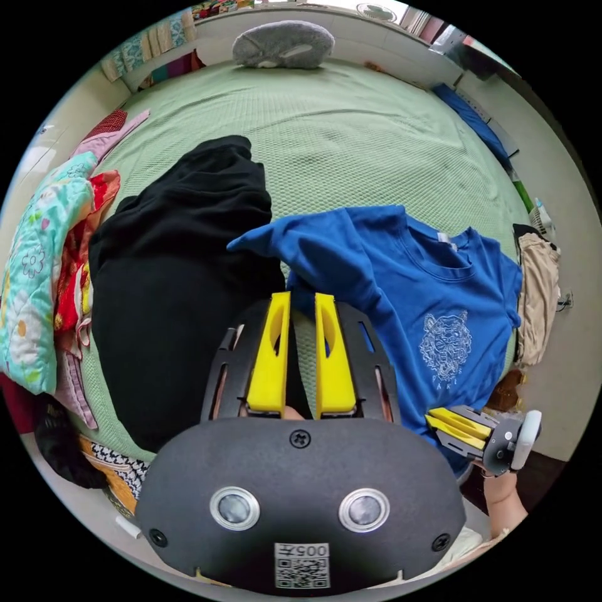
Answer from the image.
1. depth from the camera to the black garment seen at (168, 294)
13.1 cm
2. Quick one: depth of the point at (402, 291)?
21.3 cm
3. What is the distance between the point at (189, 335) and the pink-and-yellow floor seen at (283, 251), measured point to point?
not visible
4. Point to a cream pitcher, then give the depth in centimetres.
not visible
